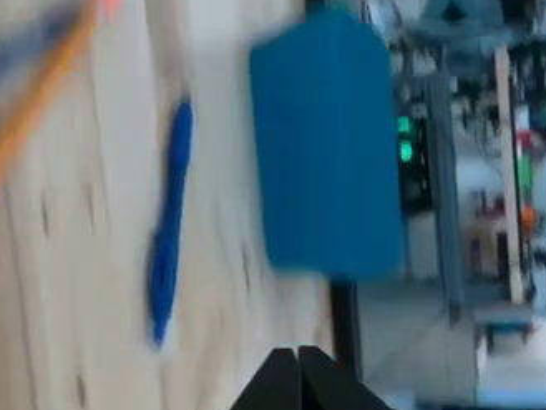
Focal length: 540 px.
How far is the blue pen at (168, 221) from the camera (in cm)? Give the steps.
Real span ≈ 13.5 cm
Opposite edges: (155, 344), (182, 98)
Apparent span = √((182 - 155)² + (344 - 98)²) = 247 px
Distance from the camera = focal length × real span / apparent span = 540 × 13.5 / 247 = 29.5 cm
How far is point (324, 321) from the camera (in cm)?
49.0
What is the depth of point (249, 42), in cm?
37.6
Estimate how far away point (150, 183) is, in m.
0.28
